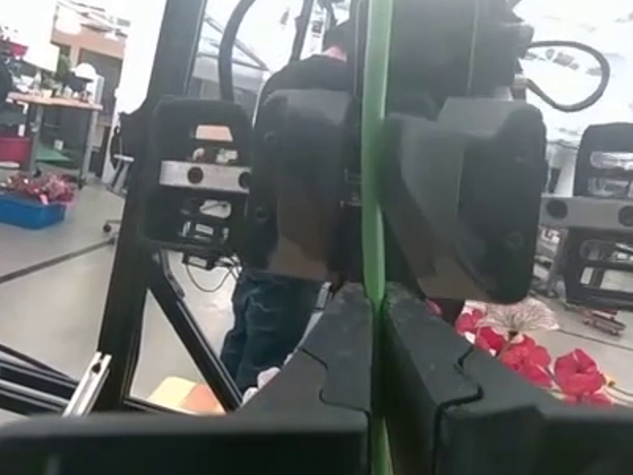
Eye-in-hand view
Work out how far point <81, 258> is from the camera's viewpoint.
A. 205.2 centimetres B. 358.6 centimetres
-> B. 358.6 centimetres
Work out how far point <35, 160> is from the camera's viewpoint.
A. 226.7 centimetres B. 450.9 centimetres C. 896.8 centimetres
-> B. 450.9 centimetres
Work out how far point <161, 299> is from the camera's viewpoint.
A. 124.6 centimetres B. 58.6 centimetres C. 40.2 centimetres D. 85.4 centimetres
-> B. 58.6 centimetres
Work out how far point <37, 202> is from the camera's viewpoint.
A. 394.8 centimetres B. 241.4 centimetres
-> A. 394.8 centimetres
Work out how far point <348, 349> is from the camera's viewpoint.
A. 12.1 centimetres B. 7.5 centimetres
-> B. 7.5 centimetres
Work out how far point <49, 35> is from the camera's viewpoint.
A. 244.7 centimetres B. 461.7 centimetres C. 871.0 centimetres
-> B. 461.7 centimetres
